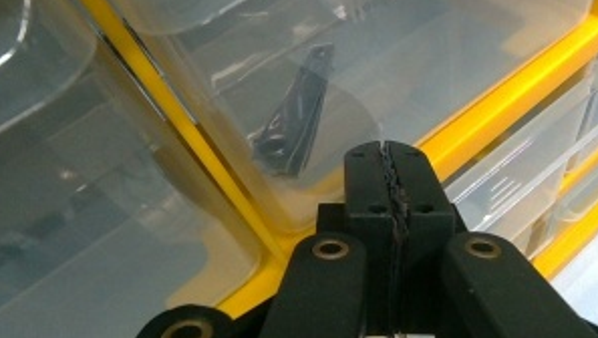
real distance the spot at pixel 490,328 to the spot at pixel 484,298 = 5 millimeters
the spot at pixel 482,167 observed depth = 122 millimeters
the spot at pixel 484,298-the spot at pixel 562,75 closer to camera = the spot at pixel 484,298
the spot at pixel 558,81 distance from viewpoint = 124 millimeters
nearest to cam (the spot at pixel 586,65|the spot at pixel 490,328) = the spot at pixel 490,328
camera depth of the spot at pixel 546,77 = 121 millimeters
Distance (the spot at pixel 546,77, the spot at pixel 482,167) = 33 millimeters
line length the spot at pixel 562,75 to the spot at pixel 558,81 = 2 millimeters
